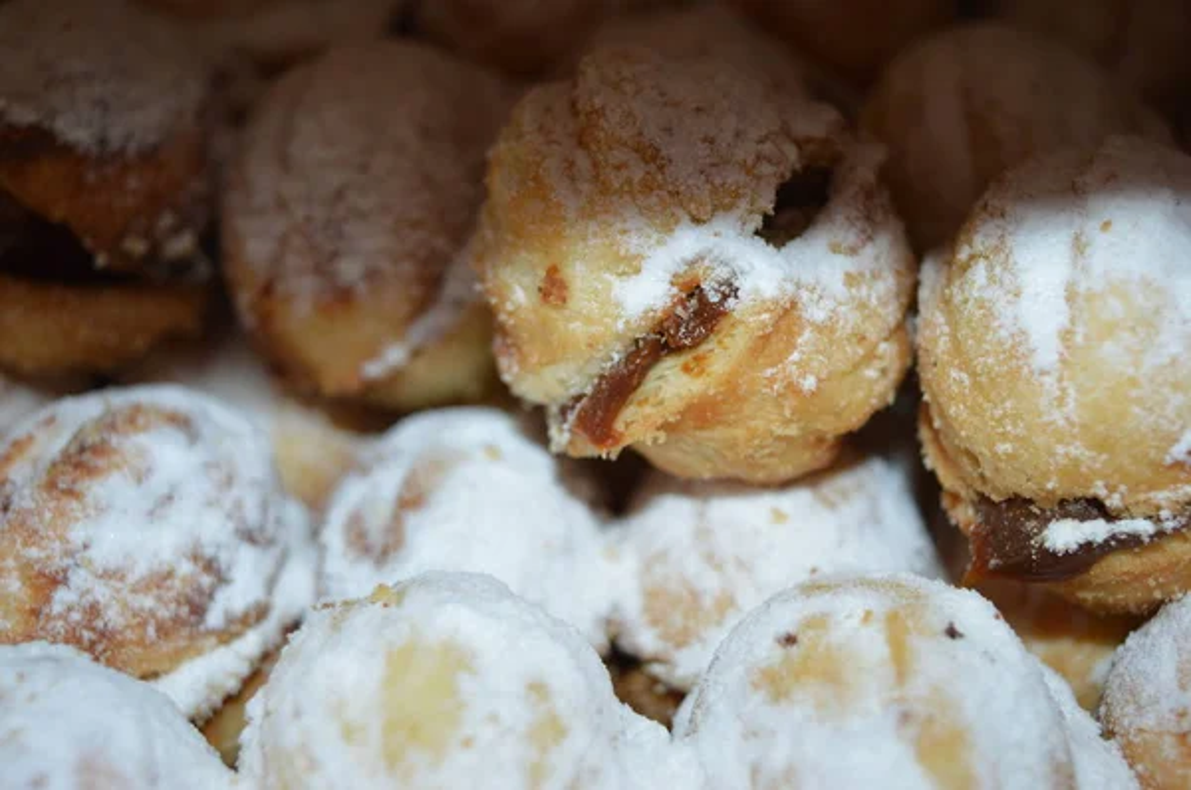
(1) Give an estimate of the distance between the pastry @ <693, 266> and the jam filling @ <644, 360>. (in cm) Leave out the unit.
Solution: 1.0
(2) Measure the straight-line distance from the surface at <1015, 538> to the surface at <66, 137>. (in cm) Leave out the unit.
Solution: 10.2
(3) What is the depth value of the jam filling @ <644, 360>? (in cm) Leave out the unit.
Solution: 14.9
(4) the depth at the pastry @ <693, 266>? (in cm) Leave out the unit.
Solution: 14.6
(5) How far from the surface at <836, 243> is the surface at <405, 399>? (in cm) Leave out the unit.
Solution: 5.7
(6) Going by depth from the camera, is the surface at <836, 243> the nearer one relative to the surface at <405, 399>? Reply YES or NO.
Solution: YES
(7) How far off is the surface at <66, 137> from whoever took this picture? (in cm) Leave out the unit.
Solution: 16.9
(8) Please report the distance between the lens and the surface at <1015, 538>. (in cm) Leave out the unit.
Solution: 14.6
